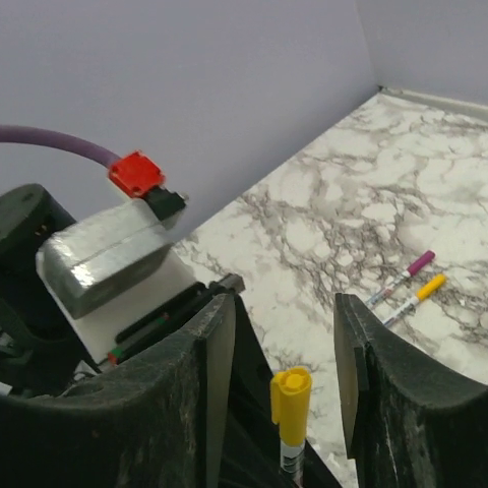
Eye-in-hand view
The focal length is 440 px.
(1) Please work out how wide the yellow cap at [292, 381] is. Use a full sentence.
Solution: Side to side, the width of the yellow cap at [292, 381] is about 1.4 centimetres.
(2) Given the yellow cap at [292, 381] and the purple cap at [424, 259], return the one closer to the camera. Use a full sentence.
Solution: Of the yellow cap at [292, 381] and the purple cap at [424, 259], the shallower in depth is the yellow cap.
